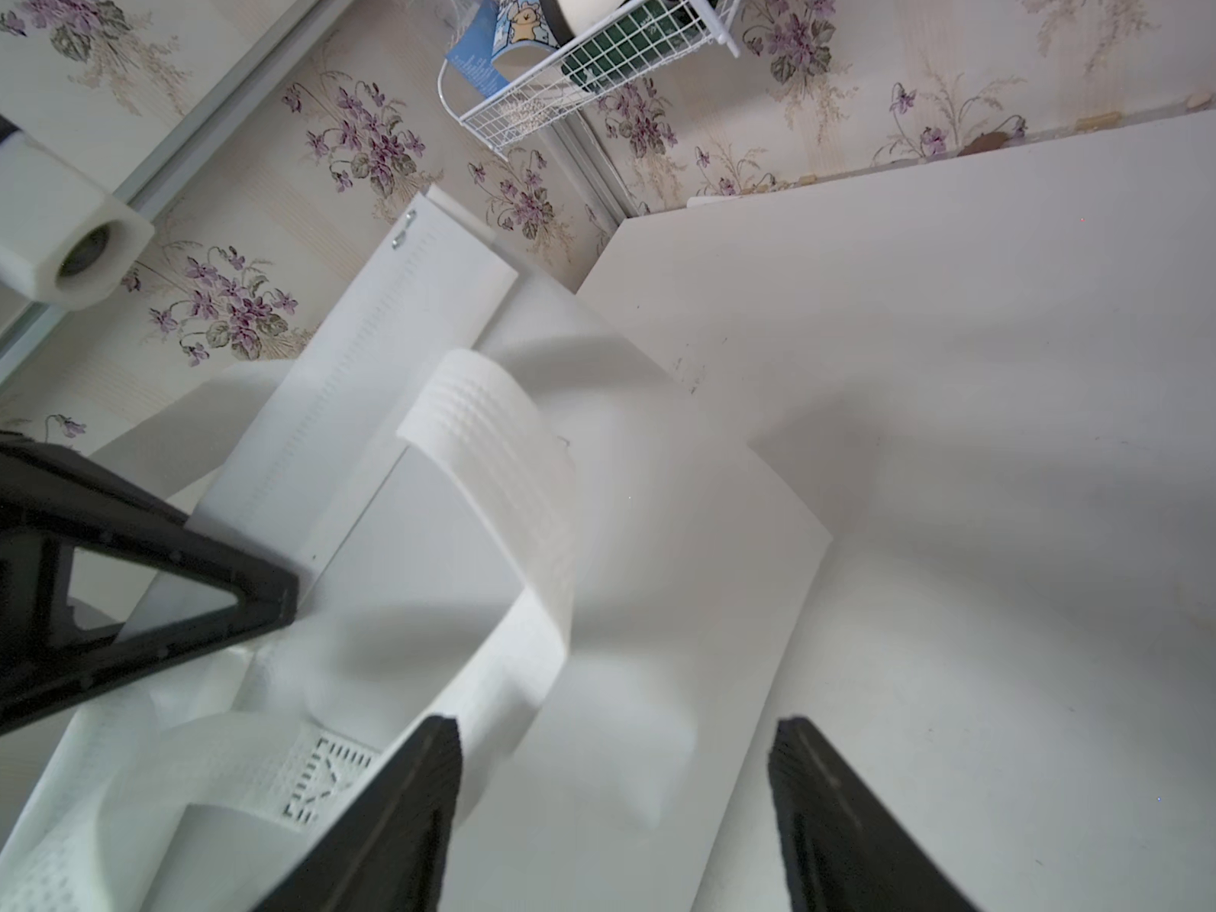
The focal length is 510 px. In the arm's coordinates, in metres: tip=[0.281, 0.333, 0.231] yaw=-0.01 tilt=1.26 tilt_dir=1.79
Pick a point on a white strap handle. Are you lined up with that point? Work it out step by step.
White strap handle: at (272, 767)
Spot straight below the gripper: (895, 860)
Gap right in the picture ≈ -0.111 m
Gap up in the picture ≈ 0.008 m
Picture right, in the arm's axes = (cos(yaw), sin(yaw)) = (cos(-0.01), sin(-0.01)) = (1.000, -0.010)
Picture up, in the arm's axes = (-sin(yaw), cos(yaw)) = (0.010, 1.000)
Move = gap right · picture right + gap up · picture up = -0.111 · (1.000, -0.010) + 0.008 · (0.010, 1.000) = (-0.111, 0.009) m
Goal = tip + move = (0.281, 0.333) + (-0.111, 0.009) = (0.170, 0.342) m
Length of the move = √((-0.111)² + 0.009²) = 0.111 m
Lined up (within 0.02 m)? 0.111 ≥ 0.02, so no
